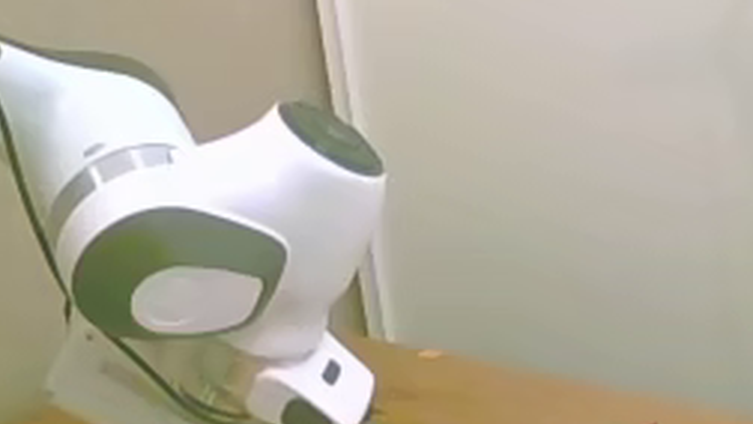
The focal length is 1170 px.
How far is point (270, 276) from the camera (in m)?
0.62
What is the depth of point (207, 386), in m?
0.68
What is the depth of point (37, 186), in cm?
62.7
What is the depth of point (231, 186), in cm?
60.3
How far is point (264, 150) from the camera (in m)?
0.62
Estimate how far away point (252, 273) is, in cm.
60.6
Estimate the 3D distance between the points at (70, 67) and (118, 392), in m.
0.21
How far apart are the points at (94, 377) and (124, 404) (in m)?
0.03
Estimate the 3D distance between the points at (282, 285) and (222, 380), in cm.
7.7
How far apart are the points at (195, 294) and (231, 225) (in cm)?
3.9
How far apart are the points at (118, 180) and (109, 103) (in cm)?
6.7
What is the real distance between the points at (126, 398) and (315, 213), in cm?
20.2
